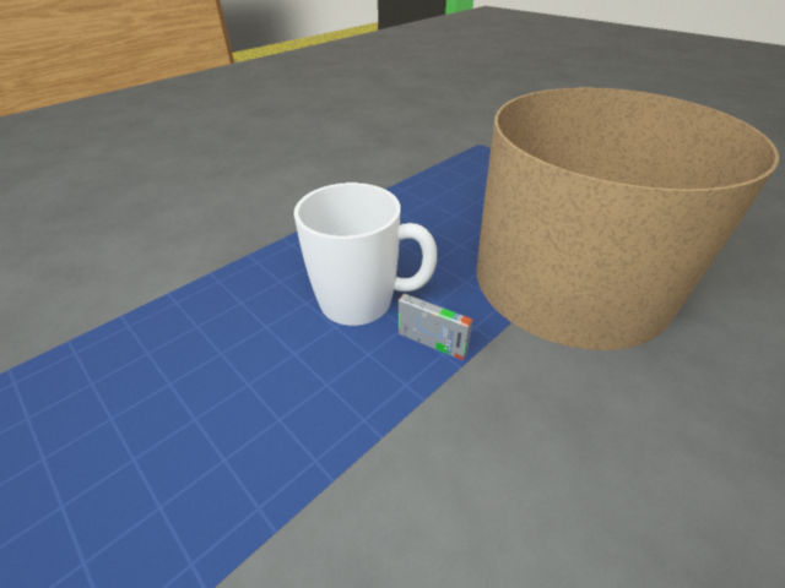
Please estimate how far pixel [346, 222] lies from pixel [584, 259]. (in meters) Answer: 0.173 meters
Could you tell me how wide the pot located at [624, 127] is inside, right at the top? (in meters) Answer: 0.162 meters
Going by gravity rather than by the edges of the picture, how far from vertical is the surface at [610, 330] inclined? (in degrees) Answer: 2 degrees
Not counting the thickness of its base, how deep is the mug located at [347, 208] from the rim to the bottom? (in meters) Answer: 0.079 meters
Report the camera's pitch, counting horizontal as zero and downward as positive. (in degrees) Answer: 42 degrees
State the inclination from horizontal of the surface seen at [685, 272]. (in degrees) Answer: 88 degrees
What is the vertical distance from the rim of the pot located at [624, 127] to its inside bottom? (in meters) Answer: 0.126 meters
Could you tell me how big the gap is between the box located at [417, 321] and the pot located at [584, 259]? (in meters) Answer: 0.047 meters
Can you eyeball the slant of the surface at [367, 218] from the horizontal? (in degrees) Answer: 88 degrees
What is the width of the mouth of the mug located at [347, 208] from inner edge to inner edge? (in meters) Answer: 0.066 meters
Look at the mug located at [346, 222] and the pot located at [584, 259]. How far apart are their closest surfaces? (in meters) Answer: 0.042 meters
